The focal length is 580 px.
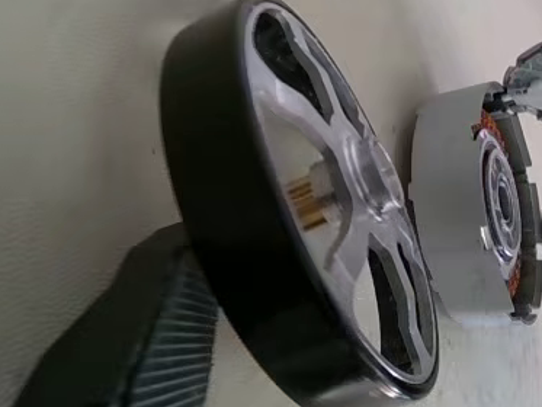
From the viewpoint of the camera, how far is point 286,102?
102 millimetres

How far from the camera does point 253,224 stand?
0.248 feet

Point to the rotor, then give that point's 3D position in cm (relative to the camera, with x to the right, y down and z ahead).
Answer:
[295, 249], at (0.3, 0.6, 7.4)

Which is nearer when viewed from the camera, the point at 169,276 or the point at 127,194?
the point at 169,276

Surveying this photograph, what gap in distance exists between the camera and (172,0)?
0.119 m

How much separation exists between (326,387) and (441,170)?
0.422 ft

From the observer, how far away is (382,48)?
0.205 meters

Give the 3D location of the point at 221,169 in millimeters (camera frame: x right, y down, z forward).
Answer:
(-7, -5, 79)

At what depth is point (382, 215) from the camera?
125 millimetres

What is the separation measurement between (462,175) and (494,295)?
4.4 cm

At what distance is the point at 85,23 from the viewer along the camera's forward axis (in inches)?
3.96

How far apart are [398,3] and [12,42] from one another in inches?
6.73

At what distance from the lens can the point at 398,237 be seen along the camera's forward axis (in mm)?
132

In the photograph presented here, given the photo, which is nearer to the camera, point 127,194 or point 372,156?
point 127,194

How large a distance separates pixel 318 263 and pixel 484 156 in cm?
14.2

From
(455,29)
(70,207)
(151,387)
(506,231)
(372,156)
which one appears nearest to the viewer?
(151,387)

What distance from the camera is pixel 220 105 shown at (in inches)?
3.19

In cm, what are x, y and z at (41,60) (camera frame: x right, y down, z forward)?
(-3.6, -2.3, 9.3)
